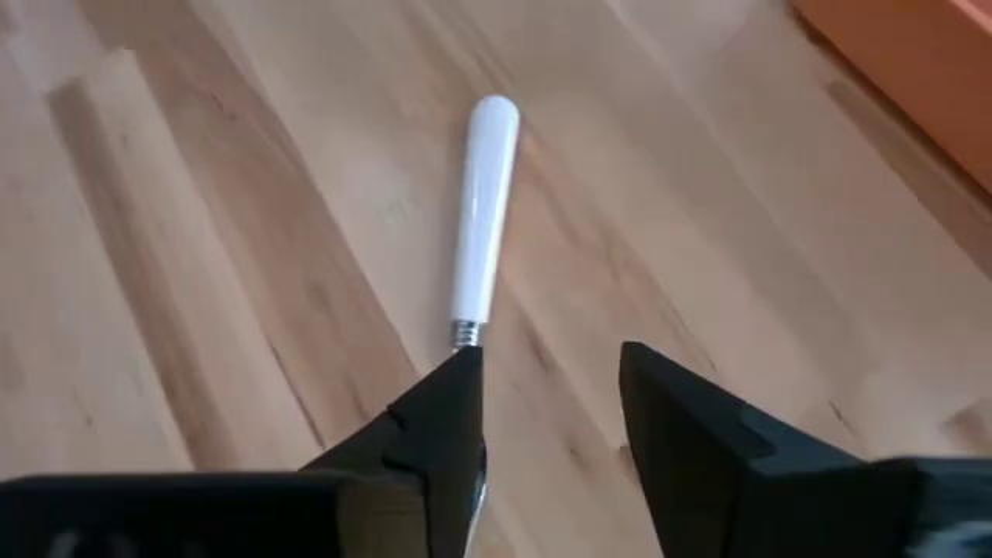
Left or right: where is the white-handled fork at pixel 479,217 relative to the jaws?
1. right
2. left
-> 2
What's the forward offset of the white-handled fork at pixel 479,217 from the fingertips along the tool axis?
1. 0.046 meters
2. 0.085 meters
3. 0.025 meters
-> 2
